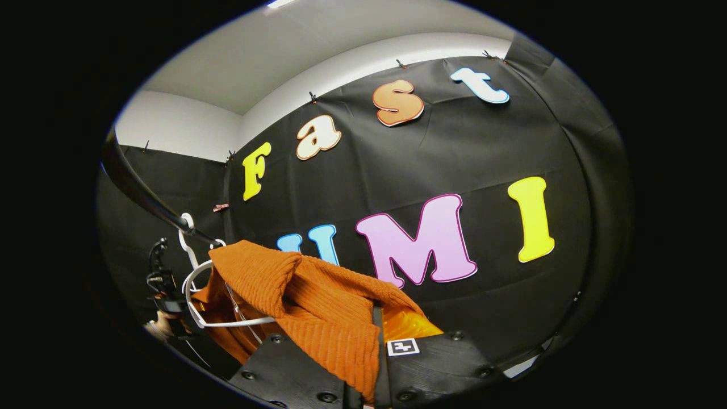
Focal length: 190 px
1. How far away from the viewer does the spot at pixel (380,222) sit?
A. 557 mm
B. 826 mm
A
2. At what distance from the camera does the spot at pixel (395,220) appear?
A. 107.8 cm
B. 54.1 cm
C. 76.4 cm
B
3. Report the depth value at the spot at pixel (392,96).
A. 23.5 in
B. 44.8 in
A
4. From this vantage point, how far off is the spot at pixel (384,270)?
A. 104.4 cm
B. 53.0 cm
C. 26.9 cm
B
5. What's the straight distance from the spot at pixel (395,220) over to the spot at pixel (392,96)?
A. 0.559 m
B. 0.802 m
A
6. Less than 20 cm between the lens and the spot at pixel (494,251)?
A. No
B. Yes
A
